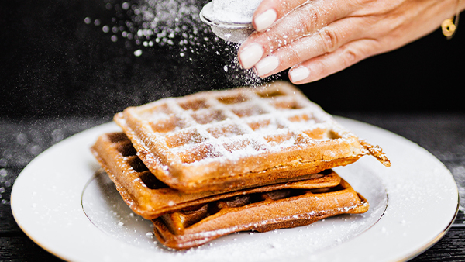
Input: In this photo, does the golden brown waffle @ (239, 137) lie less than 0.65m from the point the shot was taken from? Answer yes or no.
Output: yes
Input: Does the camera see the spot at (52, 81) at a greater distance than the stack of waffle @ (231, 163)? Answer yes or no.
Output: yes
Input: Next, the distance between the golden brown waffle @ (239, 137) and the stack of waffle @ (231, 163). Roughly is fine.
Output: roughly 0.04m
Input: The spot at (434, 201) vs the spot at (112, 14): is the first one nearer the camera? Answer yes or no.
Output: yes
Input: What's the camera depth reading for the spot at (276, 153)? Roughly is fine.
Output: roughly 0.34m
Input: Please compute the straight-line distance between the spot at (112, 14) and the spot at (276, 153). Roughly is fine.
Output: roughly 0.24m
